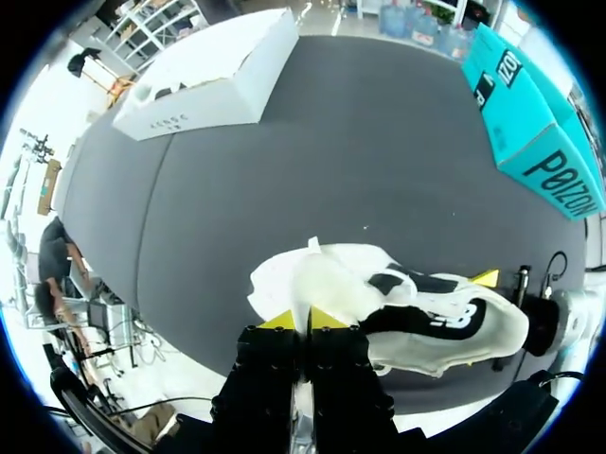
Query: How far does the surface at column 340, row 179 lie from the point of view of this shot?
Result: 237 millimeters.
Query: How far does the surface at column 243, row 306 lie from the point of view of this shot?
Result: 238 millimeters.
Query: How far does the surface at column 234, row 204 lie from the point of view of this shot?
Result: 258 millimeters.
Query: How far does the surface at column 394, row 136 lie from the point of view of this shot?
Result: 231 millimeters.
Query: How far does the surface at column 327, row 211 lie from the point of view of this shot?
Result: 235 millimeters.
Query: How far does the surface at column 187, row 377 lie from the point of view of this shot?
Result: 1016 millimeters.
